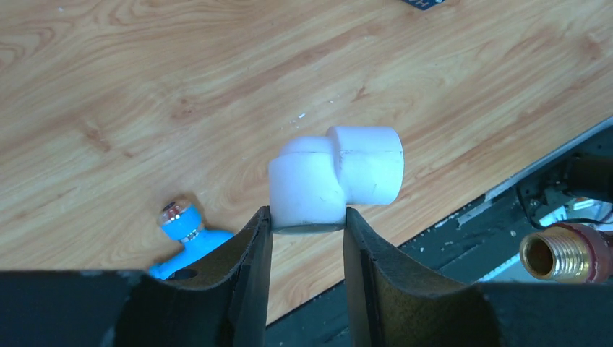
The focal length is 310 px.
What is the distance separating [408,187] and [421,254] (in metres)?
0.10

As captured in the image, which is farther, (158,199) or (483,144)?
(483,144)

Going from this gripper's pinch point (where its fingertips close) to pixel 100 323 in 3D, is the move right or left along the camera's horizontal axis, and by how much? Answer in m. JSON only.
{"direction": "left", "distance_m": 0.020}

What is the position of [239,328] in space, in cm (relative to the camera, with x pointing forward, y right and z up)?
(7.0, -1.6, -3.4)

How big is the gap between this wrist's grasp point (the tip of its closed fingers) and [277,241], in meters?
0.23

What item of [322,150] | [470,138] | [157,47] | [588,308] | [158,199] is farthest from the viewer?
[470,138]

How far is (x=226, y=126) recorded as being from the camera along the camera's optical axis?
0.33 m

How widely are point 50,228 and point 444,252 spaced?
466mm

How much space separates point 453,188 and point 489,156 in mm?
68

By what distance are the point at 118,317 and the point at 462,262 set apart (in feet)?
1.59

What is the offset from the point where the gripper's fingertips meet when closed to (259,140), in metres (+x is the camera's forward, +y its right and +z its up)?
(0.196, -0.057, 0.057)

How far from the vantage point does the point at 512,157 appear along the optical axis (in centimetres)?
43.8

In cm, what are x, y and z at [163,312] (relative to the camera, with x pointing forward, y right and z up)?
(4.0, -1.9, -1.8)

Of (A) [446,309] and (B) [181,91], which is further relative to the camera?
(B) [181,91]

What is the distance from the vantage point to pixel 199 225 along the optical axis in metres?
0.32

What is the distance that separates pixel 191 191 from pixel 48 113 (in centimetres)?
14.8

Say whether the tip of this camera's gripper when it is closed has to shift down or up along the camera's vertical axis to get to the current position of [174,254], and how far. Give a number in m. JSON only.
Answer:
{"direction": "down", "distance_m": 0.070}

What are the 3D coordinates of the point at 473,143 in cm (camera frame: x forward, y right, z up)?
(41.7, 21.6, 4.4)

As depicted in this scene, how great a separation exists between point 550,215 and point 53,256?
0.65 m

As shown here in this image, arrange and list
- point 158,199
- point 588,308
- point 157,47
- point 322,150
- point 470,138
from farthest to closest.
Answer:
point 470,138, point 158,199, point 157,47, point 322,150, point 588,308

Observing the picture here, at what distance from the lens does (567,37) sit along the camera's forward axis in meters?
0.42

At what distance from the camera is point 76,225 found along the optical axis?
315mm

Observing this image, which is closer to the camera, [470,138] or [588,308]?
[588,308]

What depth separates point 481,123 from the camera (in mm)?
415

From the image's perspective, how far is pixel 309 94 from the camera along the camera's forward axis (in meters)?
0.35

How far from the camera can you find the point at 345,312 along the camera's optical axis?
1.348 ft

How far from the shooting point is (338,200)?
0.420ft
